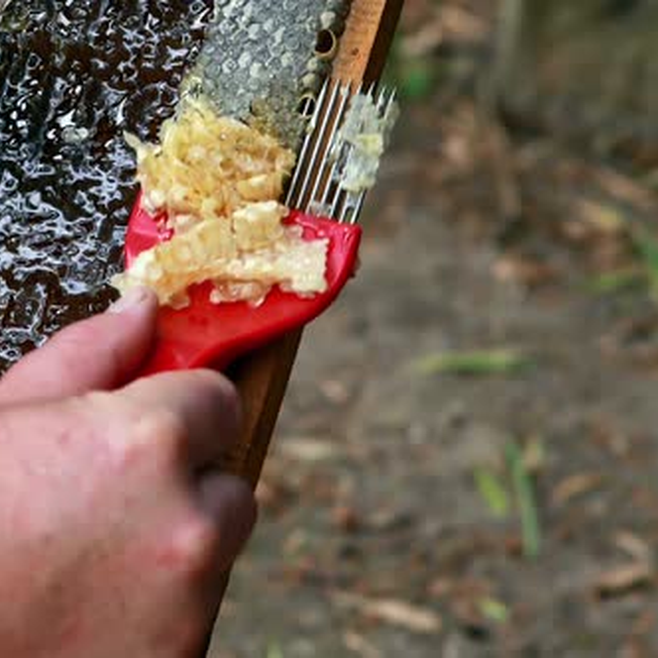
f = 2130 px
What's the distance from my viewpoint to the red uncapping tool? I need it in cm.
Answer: Roughly 64.1 centimetres.
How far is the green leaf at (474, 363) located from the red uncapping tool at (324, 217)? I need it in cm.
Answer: Roughly 62.7 centimetres in a straight line.
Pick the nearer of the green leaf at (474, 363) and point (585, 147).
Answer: The closer one is the green leaf at (474, 363).
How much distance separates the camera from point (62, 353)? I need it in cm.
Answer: Point (62, 353) sits about 60.2 centimetres away.
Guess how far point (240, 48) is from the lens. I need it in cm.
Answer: Depth: 65.8 centimetres.
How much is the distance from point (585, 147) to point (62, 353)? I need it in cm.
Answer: About 91.7 centimetres, straight-line.
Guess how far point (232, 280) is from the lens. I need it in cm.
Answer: 63.3 centimetres, roughly.
